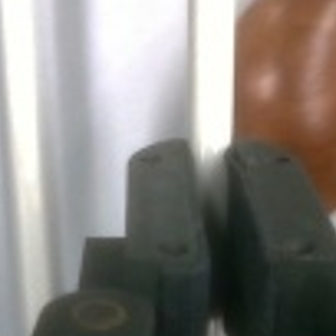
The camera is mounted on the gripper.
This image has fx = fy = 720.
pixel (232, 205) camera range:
8.9 centimetres.
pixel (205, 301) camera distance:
7.5 centimetres.
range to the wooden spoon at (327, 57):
13.9 centimetres.
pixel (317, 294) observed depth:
7.3 centimetres.
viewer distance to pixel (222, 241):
9.3 centimetres.
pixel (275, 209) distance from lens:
8.0 centimetres.
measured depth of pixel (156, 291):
7.3 centimetres.
